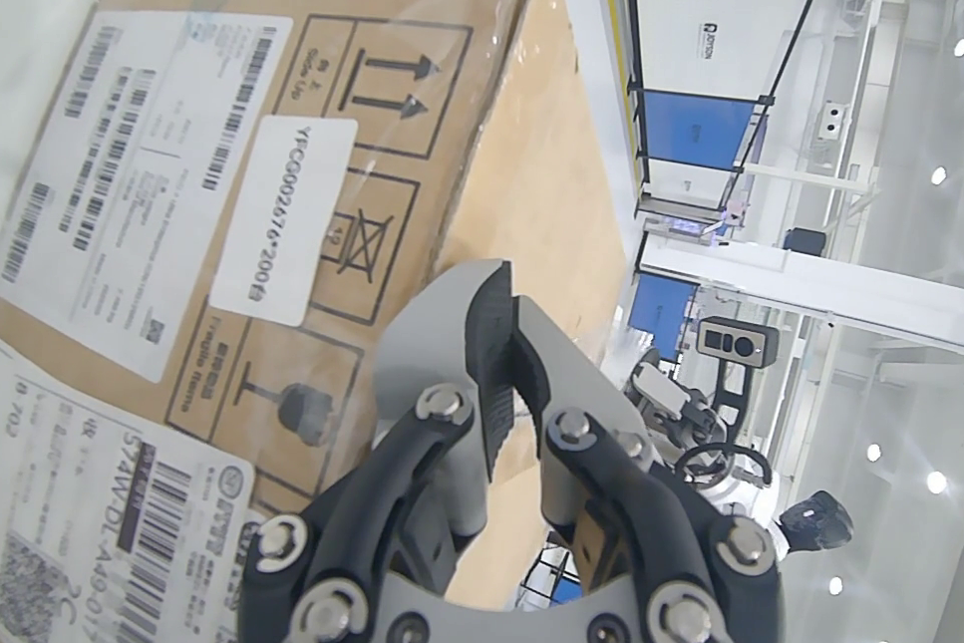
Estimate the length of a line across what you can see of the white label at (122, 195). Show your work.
Physical size: about 9.7 cm
Edge pixels: (70, 336), (190, 13)
Size in pixels = sqrt((190 - 70)^2 + (336 - 13)^2) = 345 px
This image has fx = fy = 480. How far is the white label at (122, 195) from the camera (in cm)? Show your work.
Distance = focal length * physical size / size in pixels = 480 * 9.7 / 345 = 13.5 cm
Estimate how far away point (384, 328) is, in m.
0.099
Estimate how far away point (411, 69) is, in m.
0.110
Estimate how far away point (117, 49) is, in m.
0.141
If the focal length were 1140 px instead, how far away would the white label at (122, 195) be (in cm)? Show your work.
Distance = focal length * physical size / size in pixels = 1140 * 9.7 / 345 = 32.1 cm
